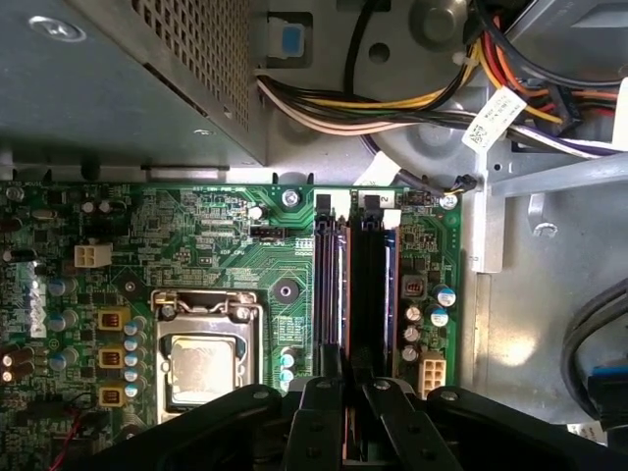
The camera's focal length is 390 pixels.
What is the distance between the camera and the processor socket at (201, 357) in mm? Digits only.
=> 180
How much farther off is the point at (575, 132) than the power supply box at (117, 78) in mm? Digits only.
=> 96
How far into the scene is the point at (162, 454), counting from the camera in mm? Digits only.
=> 77
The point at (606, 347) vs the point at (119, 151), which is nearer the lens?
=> point at (119, 151)
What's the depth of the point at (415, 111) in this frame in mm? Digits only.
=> 176
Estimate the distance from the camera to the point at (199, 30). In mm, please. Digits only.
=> 91
